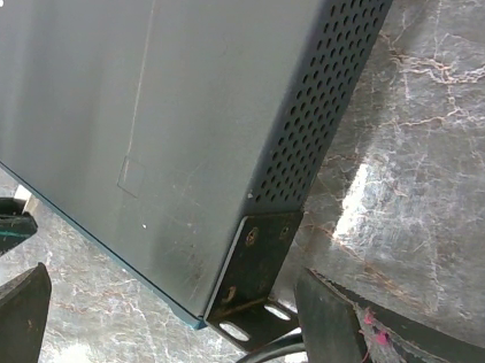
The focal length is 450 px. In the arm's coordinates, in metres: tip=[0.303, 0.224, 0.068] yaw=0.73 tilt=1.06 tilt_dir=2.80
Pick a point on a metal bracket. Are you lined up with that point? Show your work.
Metal bracket: at (243, 314)
Spot straight below the gripper: (195, 276)
Error right in the picture ≈ 0.007 m
Error up in the picture ≈ -0.016 m
Picture right, in the arm's axes = (cos(yaw), sin(yaw)) = (cos(0.73), sin(0.73)) = (0.745, 0.667)
Picture up, in the arm's axes = (-sin(yaw), cos(yaw)) = (-0.667, 0.745)
Move = error right · picture right + error up · picture up = 0.007 · (0.745, 0.667) + (-0.016) · (-0.667, 0.745) = (0.016, -0.007) m
Target = tip + move = (0.303, 0.224) + (0.016, -0.007) = (0.319, 0.217) m
Length of the move = √(0.016² + (-0.007)²) = 0.017 m
Lined up (within 0.02 m)? 0.017 < 0.02, so yes
